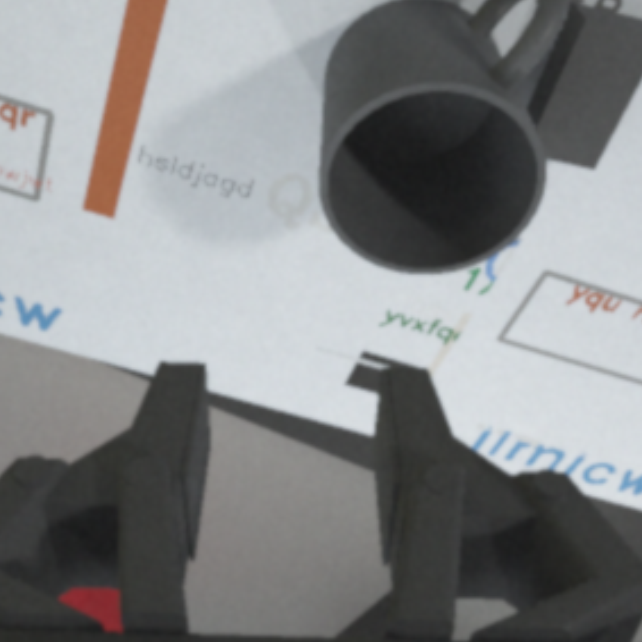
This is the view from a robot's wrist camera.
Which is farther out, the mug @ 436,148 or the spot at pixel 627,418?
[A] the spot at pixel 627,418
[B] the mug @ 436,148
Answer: [A] the spot at pixel 627,418
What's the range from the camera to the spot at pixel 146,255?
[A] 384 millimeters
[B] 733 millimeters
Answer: [A] 384 millimeters
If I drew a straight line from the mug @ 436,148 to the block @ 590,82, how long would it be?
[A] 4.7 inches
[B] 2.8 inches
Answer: [B] 2.8 inches
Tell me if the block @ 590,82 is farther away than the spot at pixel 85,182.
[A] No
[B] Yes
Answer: [A] No
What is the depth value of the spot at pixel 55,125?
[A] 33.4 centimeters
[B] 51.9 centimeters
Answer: [A] 33.4 centimeters
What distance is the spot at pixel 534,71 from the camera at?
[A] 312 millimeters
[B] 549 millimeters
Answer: [A] 312 millimeters
